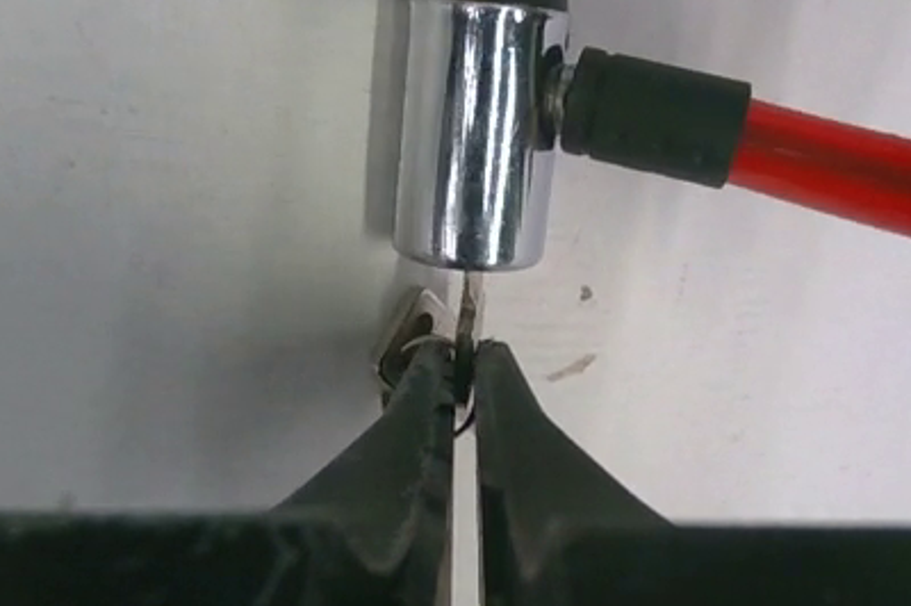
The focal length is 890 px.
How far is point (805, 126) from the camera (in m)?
0.121
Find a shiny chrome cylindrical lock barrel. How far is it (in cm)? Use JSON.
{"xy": [486, 10], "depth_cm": 12.3}
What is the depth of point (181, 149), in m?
0.119
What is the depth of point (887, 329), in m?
0.313
